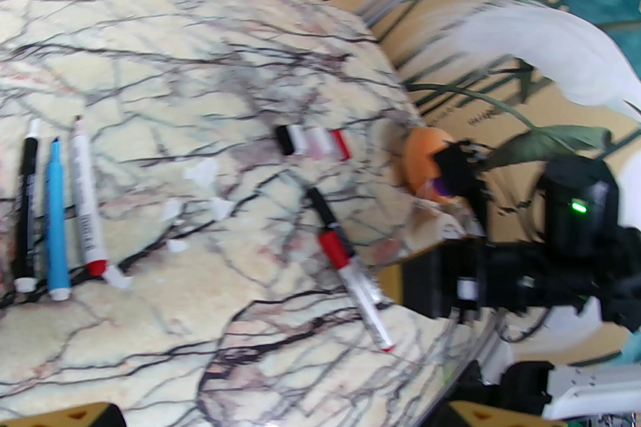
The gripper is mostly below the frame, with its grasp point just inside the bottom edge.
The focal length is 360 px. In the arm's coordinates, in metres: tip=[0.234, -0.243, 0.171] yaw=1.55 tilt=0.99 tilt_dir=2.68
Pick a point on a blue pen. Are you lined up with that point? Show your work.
Blue pen: pixel (57, 267)
Going straight down, the gripper lands at: (134, 395)
Error right in the picture ≈ -0.063 m
Error up in the picture ≈ 0.076 m
Picture right, in the arm's axes = (cos(yaw), sin(yaw)) = (cos(1.55), sin(1.55)) = (0.021, 1.000)
Picture up, in the arm's axes = (-sin(yaw), cos(yaw)) = (-1.000, 0.021)
Move = error right × picture right + error up × picture up = -0.063 × (0.021, 1.000) + 0.076 × (-1.000, 0.021) = (-0.077, -0.061) m
Goal = tip + move = (0.234, -0.243) + (-0.077, -0.061) = (0.157, -0.304) m
Length of the move = √((-0.077)² + (-0.061)²) = 0.098 m
Lined up (within 0.02 m)? 0.098 ≥ 0.02, so no
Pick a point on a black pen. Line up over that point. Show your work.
Black pen: pixel (313, 194)
Going straight down, the gripper lands at: (134, 395)
Error right in the picture ≈ 0.156 m
Error up in the picture ≈ 0.196 m
Picture right, in the arm's axes = (cos(yaw), sin(yaw)) = (cos(1.55), sin(1.55)) = (0.021, 1.000)
Picture up, in the arm's axes = (-sin(yaw), cos(yaw)) = (-1.000, 0.021)
Move = error right × picture right + error up × picture up = 0.156 × (0.021, 1.000) + 0.196 × (-1.000, 0.021) = (-0.193, 0.160) m
Goal = tip + move = (0.234, -0.243) + (-0.193, 0.160) = (0.041, -0.083) m
Length of the move = √((-0.193)² + 0.160²) = 0.251 m
Lined up already (within 0.02 m)? 0.251 ≥ 0.02, so no
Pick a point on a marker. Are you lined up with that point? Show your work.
Marker: pixel (84, 193)
Going straight down, the gripper lands at: (134, 395)
Error right in the picture ≈ -0.056 m
Error up in the picture ≈ 0.131 m
Picture right, in the arm's axes = (cos(yaw), sin(yaw)) = (cos(1.55), sin(1.55)) = (0.021, 1.000)
Picture up, in the arm's axes = (-sin(yaw), cos(yaw)) = (-1.000, 0.021)
Move = error right × picture right + error up × picture up = -0.056 × (0.021, 1.000) + 0.131 × (-1.000, 0.021) = (-0.132, -0.053) m
Goal = tip + move = (0.234, -0.243) + (-0.132, -0.053) = (0.102, -0.296) m
Length of the move = √((-0.132)² + (-0.053)²) = 0.142 m
Lined up (within 0.02 m)? 0.142 ≥ 0.02, so no
